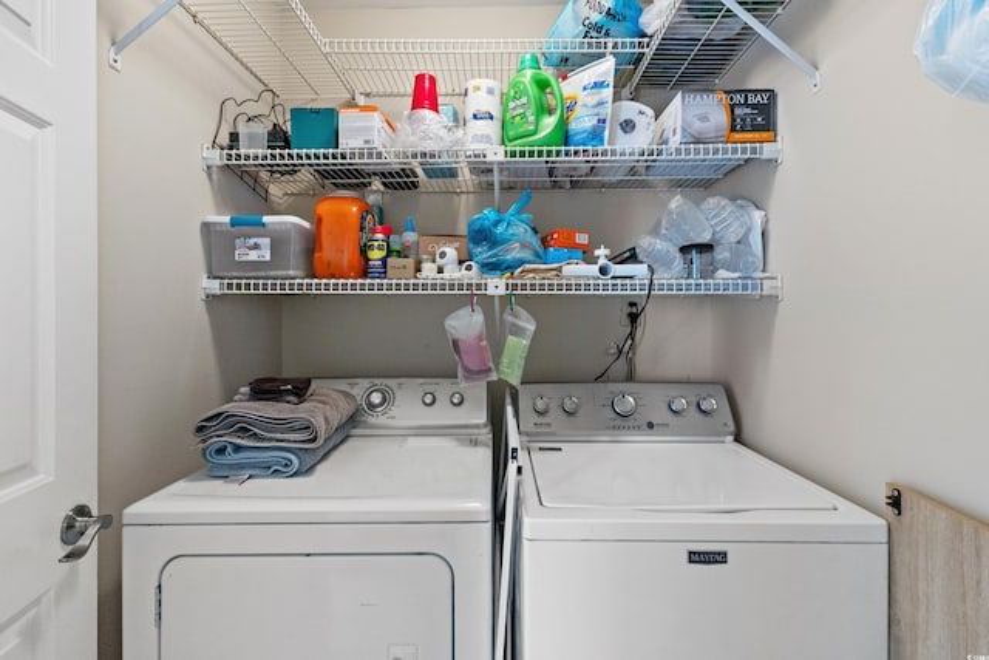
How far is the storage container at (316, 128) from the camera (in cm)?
148.6
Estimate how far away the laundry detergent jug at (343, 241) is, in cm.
151.8
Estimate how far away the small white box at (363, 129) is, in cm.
145.8
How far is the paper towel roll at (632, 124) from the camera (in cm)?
151.3
